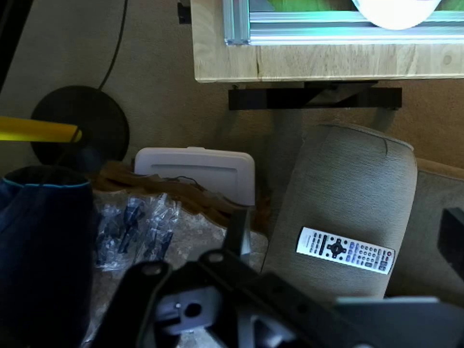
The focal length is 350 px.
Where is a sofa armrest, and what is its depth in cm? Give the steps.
Location: (355, 184)
Opposite edges: (284, 195), (403, 233)
Size in pixels = √((403 − 284)² + (233 − 195)²) = 125 px
True size ≈ 25.9 cm
Depth = focal length × true size ÷ size in pixels = 350 × 25.9 ÷ 125 = 72.5 cm
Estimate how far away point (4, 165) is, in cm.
141.1
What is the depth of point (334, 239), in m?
0.696
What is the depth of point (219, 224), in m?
0.855
